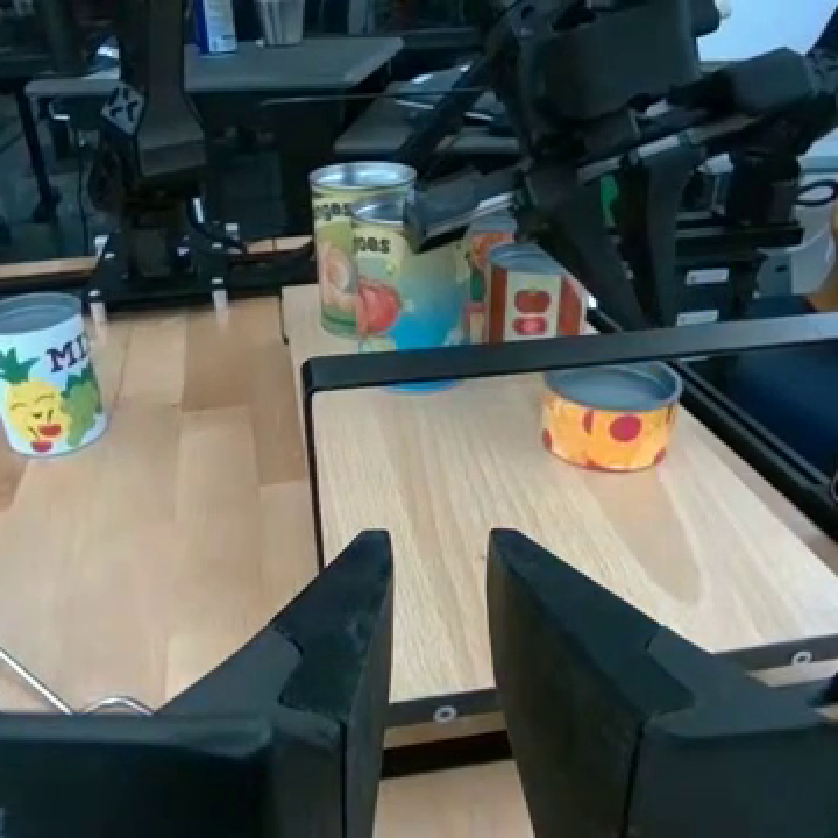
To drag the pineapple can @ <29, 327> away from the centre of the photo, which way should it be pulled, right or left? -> left
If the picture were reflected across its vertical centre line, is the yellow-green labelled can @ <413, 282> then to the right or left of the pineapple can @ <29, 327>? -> left
